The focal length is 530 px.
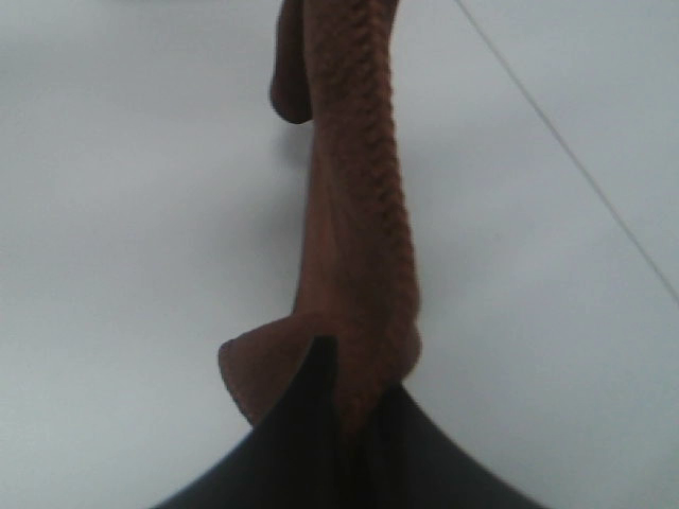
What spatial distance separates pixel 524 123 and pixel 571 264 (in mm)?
130

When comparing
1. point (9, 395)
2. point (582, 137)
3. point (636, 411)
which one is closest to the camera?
point (9, 395)

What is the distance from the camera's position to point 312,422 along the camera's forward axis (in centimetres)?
8.1

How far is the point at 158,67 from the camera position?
398 millimetres

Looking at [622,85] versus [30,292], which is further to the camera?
[622,85]

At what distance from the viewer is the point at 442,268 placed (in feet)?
1.20

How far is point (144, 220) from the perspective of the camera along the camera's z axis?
34.2 centimetres

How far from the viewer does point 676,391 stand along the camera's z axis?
36.8cm

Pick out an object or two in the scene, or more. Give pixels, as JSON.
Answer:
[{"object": "cloth", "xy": [355, 244]}]

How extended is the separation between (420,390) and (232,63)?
0.28 metres

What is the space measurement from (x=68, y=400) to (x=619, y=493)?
323 millimetres

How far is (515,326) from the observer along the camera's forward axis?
36.1cm

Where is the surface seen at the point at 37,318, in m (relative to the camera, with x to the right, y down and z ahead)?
(-0.168, 0.046, 0.299)

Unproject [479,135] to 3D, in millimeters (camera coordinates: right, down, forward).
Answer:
(114, -83, 435)

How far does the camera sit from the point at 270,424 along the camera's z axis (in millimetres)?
80

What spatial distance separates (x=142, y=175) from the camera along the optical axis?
0.36 meters

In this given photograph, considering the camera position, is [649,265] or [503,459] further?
[649,265]

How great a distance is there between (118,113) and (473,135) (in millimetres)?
271
